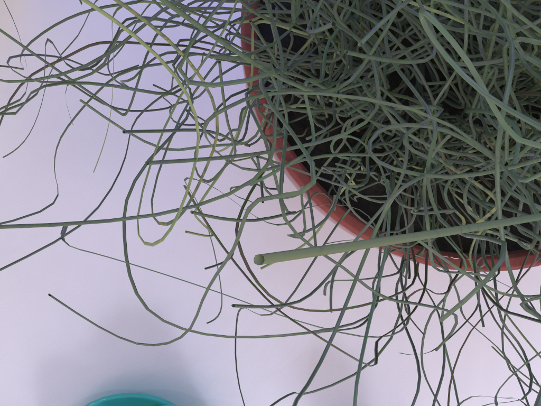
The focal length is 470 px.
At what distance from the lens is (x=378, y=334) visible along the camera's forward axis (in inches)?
13.1

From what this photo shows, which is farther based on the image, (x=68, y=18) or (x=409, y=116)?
(x=409, y=116)

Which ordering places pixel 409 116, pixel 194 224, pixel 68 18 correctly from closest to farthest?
pixel 68 18
pixel 409 116
pixel 194 224

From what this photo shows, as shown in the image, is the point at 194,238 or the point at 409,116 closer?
the point at 409,116

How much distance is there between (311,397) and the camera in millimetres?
331

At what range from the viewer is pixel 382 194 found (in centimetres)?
24

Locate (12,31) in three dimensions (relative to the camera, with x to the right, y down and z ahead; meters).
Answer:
(-0.18, -0.12, 0.33)

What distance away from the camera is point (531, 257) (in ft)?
0.74

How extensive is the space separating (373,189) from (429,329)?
0.49 feet

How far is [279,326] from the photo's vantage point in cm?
33

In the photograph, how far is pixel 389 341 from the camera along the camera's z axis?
7.5 inches

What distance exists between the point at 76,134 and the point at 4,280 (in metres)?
0.12

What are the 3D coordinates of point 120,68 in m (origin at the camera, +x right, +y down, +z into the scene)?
(-0.11, -0.09, 0.33)

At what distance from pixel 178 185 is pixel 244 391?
0.15 m

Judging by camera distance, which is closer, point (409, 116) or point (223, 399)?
point (409, 116)

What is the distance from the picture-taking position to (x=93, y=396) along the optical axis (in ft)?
1.09

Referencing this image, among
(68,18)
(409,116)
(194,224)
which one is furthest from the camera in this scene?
(194,224)

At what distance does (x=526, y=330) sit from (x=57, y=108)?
0.37 meters

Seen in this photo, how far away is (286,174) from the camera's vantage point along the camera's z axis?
0.23m

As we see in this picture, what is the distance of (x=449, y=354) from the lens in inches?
13.1

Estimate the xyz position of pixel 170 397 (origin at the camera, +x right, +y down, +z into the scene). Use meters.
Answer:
(-0.07, 0.14, 0.33)

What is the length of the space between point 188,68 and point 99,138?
0.08m

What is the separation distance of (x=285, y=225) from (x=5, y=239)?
0.65 ft
